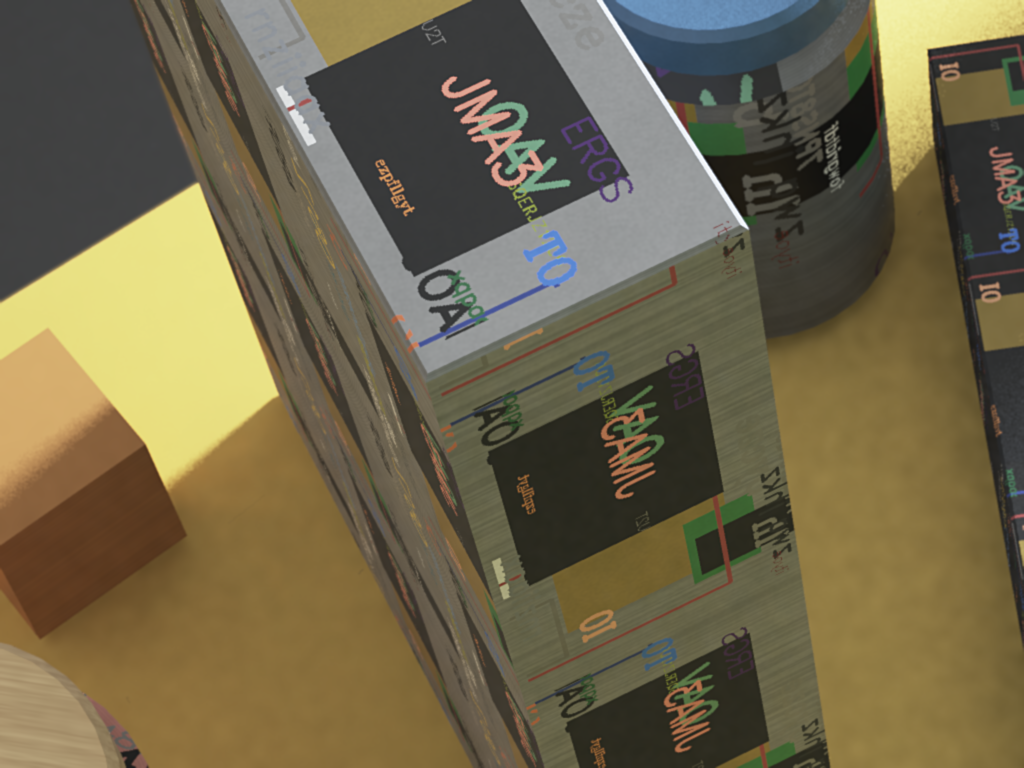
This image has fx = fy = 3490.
Prompt: Depth order question: does the spot at pixel 23,686 come after the spot at pixel 585,128 going away from the camera?
(A) Yes (B) No
Response: (A)

Prompt: Which is further into the scene, the spot at pixel 995,256 or the spot at pixel 635,85?
(A) the spot at pixel 995,256 (B) the spot at pixel 635,85
Response: (A)

Prompt: Which is the more faraway one, the spot at pixel 453,557 or the spot at pixel 10,452?
(A) the spot at pixel 453,557 (B) the spot at pixel 10,452
Response: (B)

Prompt: Can you measure the spot at pixel 10,452 to the spot at pixel 995,256?
(A) 22.4 centimeters (B) 5.3 centimeters (C) 10.9 centimeters (D) 2.6 centimeters
Response: (A)

Prompt: How far is it from the spot at pixel 23,686 over to the spot at pixel 635,85?
(A) 50.6 centimeters (B) 32.8 centimeters (C) 21.3 centimeters (D) 13.8 centimeters
Response: (C)

Prompt: Guess how far the spot at pixel 837,80 is from the lens.
(A) 74.1 centimeters (B) 104.3 centimeters
Response: (A)

Prompt: How far is the spot at pixel 453,557 from the spot at pixel 585,128?
(A) 2.4 centimeters (B) 4.8 centimeters (C) 9.6 centimeters
Response: (C)

